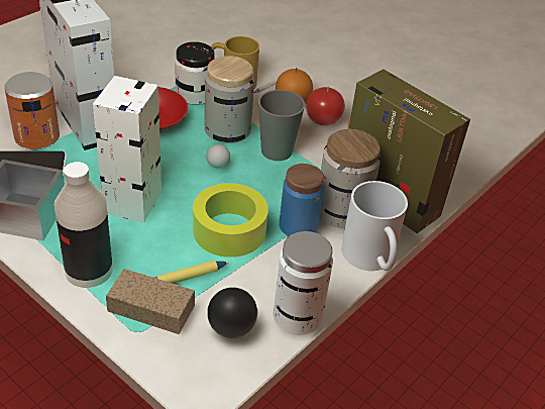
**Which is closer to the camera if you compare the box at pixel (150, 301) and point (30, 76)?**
the box at pixel (150, 301)

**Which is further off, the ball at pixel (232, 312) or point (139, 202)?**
point (139, 202)

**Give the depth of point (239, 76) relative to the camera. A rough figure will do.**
1245mm

